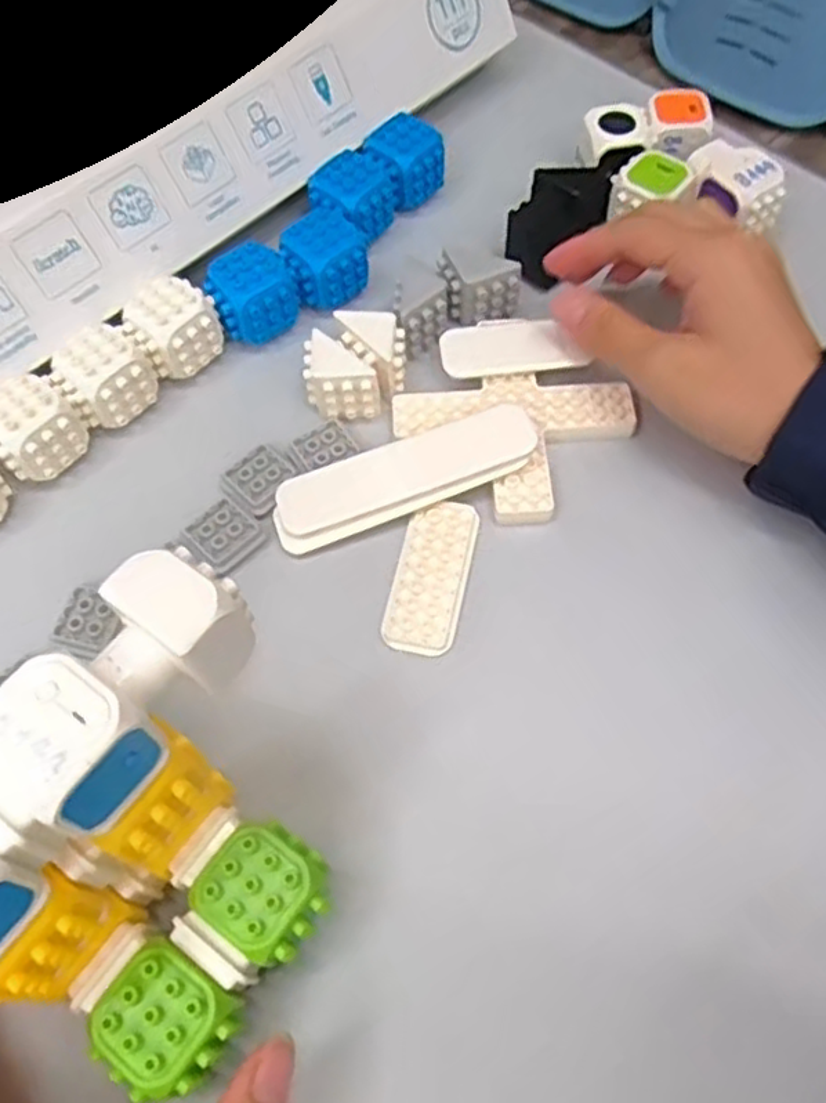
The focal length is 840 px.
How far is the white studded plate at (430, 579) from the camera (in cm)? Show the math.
Opposite edges: (449, 501), (412, 654)
Real span ≈ 6.2 cm
Span in the image = √((449 − 412)² + (654 − 501)²) = 157 px
Depth = focal length × real span ÷ span in the image = 840 × 6.2 ÷ 157 = 33.2 cm
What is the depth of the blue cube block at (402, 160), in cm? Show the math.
Opposite edges: (385, 121), (430, 199)
Real span ≈ 4.5 cm
Span in the image = √((430 − 385)² + (199 − 121)²) = 90 px
Depth = focal length × real span ÷ span in the image = 840 × 4.5 ÷ 90 = 42.0 cm
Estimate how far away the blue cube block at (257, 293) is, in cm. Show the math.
Opposite edges: (231, 248), (278, 337)
Real span ≈ 4.6 cm
Span in the image = √((278 − 231)² + (337 − 248)²) = 101 px
Depth = focal length × real span ÷ span in the image = 840 × 4.6 ÷ 101 = 38.3 cm
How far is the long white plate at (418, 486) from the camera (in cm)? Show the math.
Opposite edges: (275, 526), (535, 425)
Real span ≈ 11.4 cm
Span in the image = √((535 − 275)² + (526 − 425)²) = 279 px
Depth = focal length × real span ÷ span in the image = 840 × 11.4 ÷ 279 = 34.3 cm
